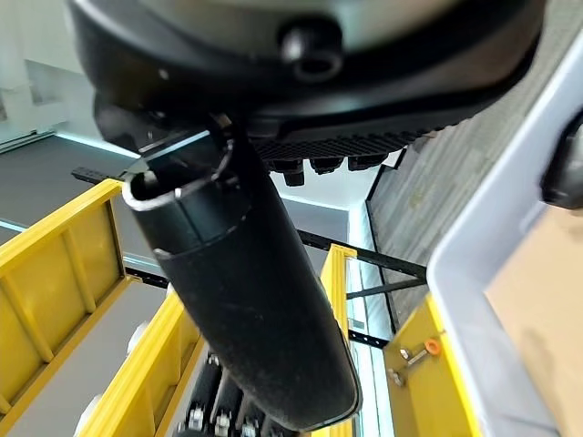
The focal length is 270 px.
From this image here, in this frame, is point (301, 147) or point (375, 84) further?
point (301, 147)

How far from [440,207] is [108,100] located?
146.2 centimetres

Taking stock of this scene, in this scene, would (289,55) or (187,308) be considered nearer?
(289,55)

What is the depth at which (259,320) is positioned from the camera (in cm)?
6.6

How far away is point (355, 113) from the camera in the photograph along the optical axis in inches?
2.17

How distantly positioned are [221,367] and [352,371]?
0.190 meters

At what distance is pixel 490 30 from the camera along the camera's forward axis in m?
0.045

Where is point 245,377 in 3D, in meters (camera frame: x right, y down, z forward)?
(-0.012, 0.040, 0.073)

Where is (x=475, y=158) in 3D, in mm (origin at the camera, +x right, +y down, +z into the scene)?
(749, -273, 1139)

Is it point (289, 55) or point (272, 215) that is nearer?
point (289, 55)

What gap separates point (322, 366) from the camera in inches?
3.00

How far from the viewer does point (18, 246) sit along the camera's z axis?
1.979 feet

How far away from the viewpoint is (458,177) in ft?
4.018

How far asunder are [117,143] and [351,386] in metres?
0.094

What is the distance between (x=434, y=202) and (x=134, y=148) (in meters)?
1.515

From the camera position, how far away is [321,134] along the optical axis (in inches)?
2.38

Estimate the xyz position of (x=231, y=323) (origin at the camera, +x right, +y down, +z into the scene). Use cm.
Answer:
(-1.4, 2.3, 6.5)

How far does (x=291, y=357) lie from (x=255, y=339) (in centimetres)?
1.1

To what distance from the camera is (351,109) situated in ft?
0.178

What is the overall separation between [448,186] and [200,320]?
4.730 ft

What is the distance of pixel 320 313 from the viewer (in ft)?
0.247
